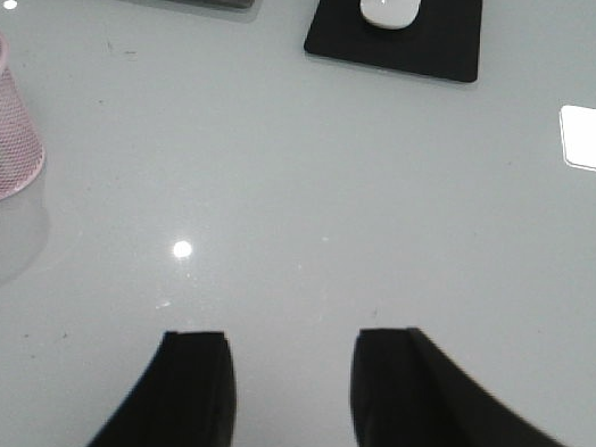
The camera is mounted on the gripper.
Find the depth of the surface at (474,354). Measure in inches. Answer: 14.4 inches
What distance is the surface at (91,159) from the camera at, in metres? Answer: 0.439 metres
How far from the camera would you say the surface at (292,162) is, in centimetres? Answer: 45.2 centimetres
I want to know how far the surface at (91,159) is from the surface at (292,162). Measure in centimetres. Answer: 15.9 centimetres
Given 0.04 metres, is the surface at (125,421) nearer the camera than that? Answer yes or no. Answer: no
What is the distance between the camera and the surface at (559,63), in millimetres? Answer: 550 millimetres
